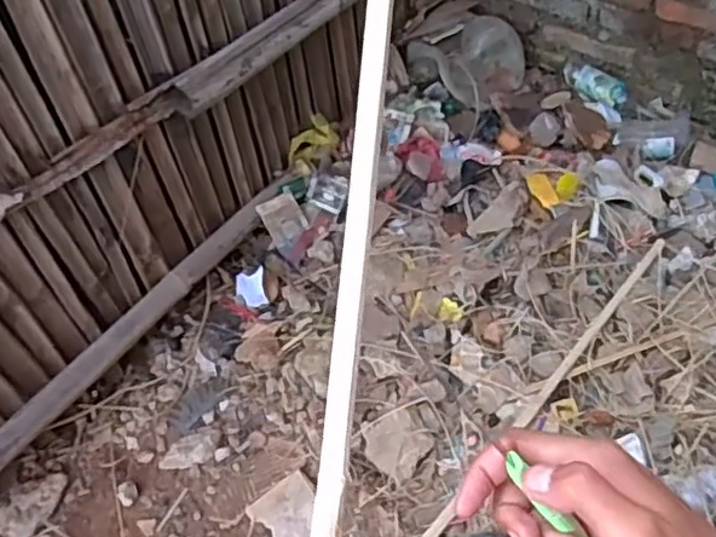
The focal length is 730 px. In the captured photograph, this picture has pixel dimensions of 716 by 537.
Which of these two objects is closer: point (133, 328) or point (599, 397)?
point (599, 397)

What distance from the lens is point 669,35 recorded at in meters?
1.46

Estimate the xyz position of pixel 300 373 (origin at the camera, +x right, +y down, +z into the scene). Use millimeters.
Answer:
(-91, 175, 1235)

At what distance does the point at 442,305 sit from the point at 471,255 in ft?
0.38

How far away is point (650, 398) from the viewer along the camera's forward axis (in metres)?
1.11

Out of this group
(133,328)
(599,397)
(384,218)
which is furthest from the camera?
(384,218)

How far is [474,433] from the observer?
43.47 inches

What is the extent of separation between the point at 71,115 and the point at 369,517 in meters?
0.71

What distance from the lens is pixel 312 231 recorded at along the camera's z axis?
143.5cm

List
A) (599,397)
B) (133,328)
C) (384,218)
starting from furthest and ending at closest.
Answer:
(384,218), (133,328), (599,397)

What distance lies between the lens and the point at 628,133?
1552 mm

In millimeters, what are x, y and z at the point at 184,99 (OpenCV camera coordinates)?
(-263, -261, 1154)

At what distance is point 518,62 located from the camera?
64.09 inches

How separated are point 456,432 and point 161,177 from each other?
0.64 metres

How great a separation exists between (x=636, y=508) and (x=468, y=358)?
2.964 ft

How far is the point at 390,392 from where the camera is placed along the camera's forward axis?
1198mm

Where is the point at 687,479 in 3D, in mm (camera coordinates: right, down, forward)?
(497, 316, 1057)

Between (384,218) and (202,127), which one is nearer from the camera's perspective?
(202,127)

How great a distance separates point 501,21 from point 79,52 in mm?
963

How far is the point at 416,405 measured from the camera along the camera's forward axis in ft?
3.76

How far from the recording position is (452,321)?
1273mm

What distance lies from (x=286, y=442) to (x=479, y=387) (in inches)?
12.58
